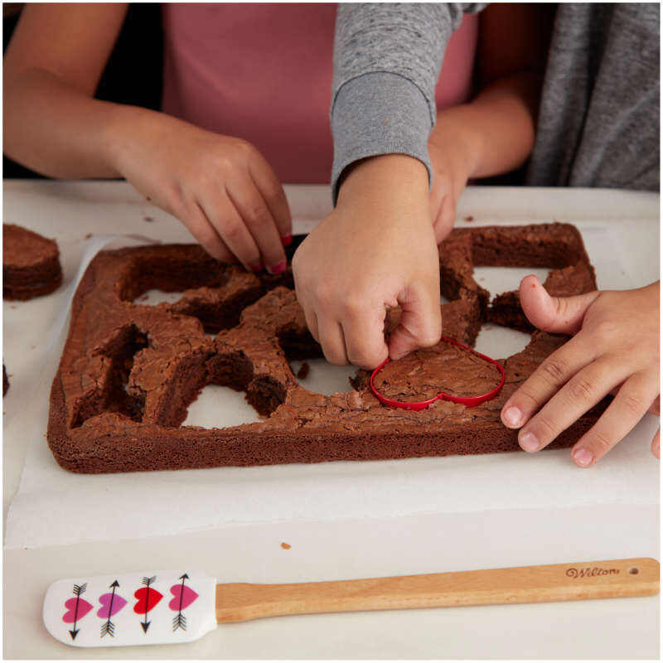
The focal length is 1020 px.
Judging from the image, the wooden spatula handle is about 22 centimeters long.
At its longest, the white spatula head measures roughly 8 centimeters.
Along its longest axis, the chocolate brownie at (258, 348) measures 30 centimeters.
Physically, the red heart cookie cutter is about 7 centimeters in length.
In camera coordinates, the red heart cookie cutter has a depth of 58 centimeters.
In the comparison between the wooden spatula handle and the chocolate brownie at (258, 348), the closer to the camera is the wooden spatula handle.
